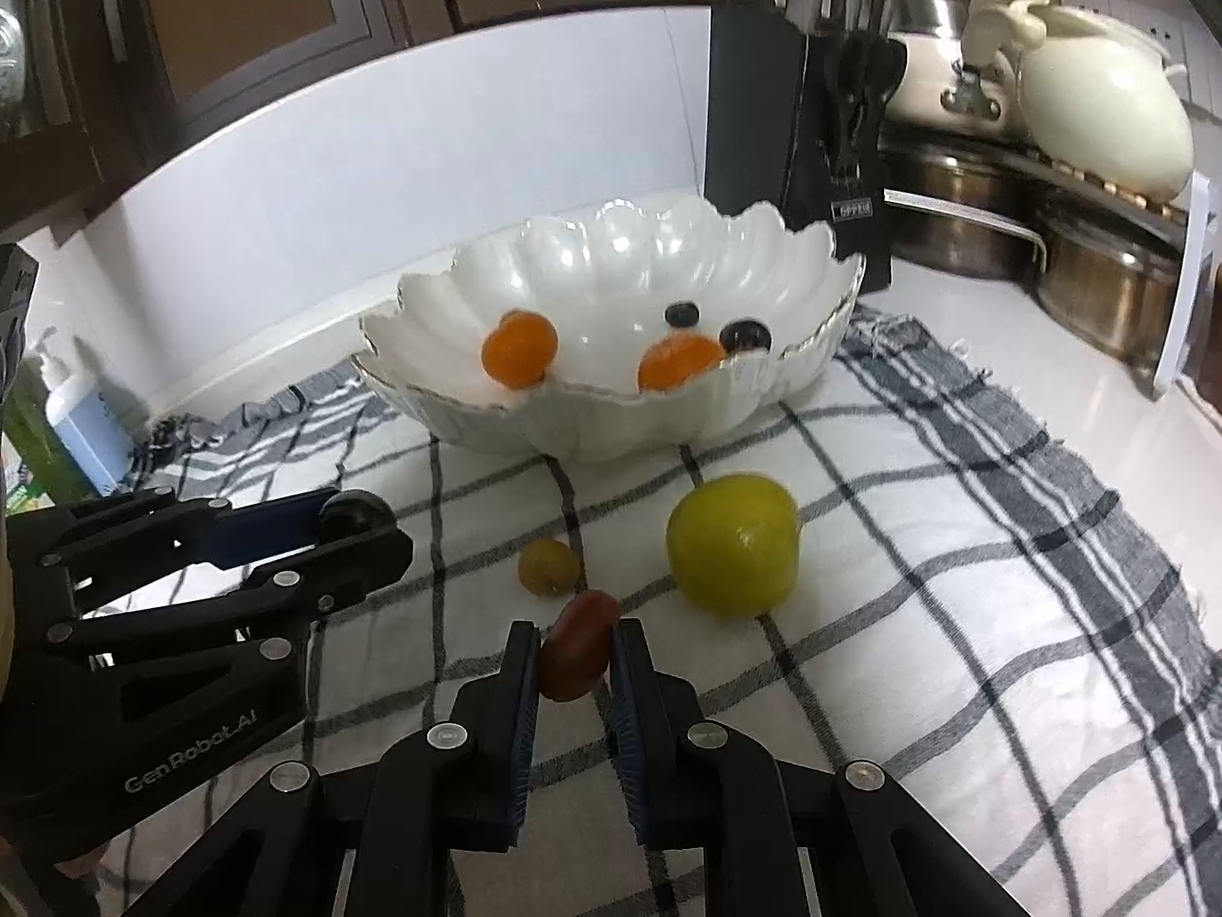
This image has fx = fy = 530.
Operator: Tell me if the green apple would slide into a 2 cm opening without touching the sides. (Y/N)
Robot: N
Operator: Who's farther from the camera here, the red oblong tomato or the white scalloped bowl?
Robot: white scalloped bowl
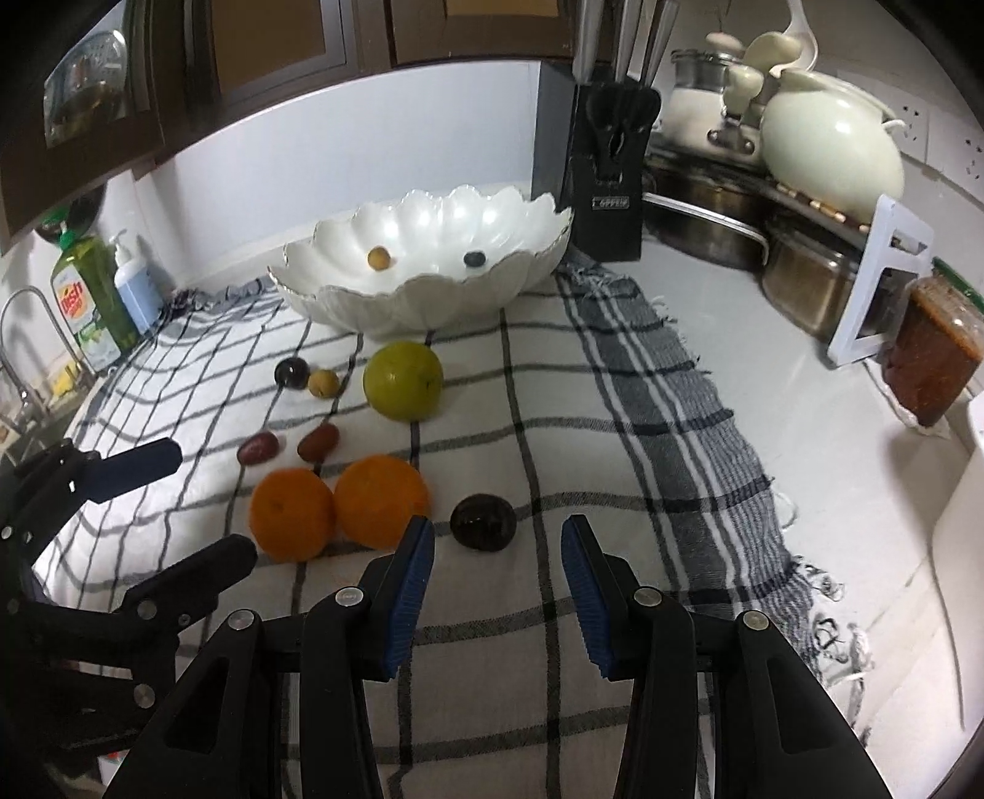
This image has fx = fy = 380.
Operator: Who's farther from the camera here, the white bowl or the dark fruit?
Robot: white bowl
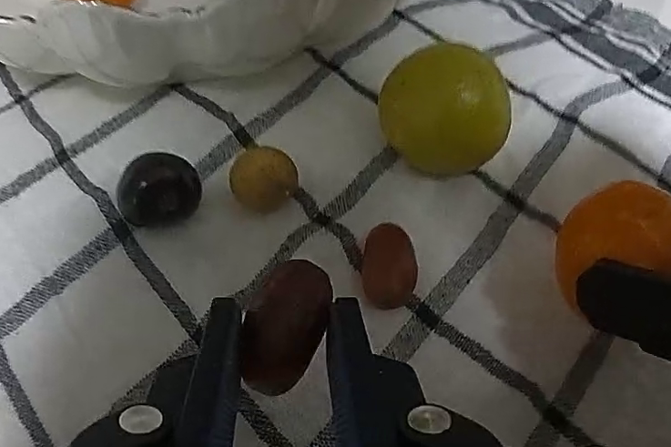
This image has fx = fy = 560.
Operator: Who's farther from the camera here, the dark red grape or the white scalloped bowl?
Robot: white scalloped bowl
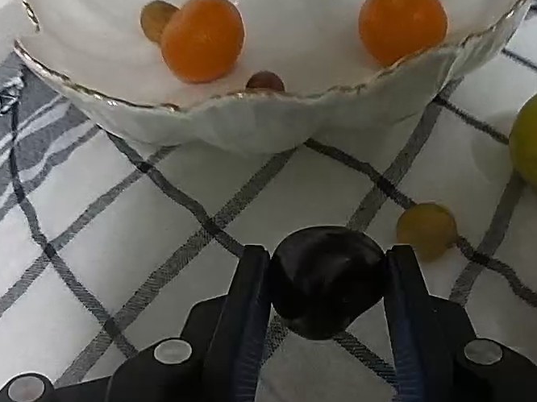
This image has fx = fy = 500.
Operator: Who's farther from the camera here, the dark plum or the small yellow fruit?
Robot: small yellow fruit
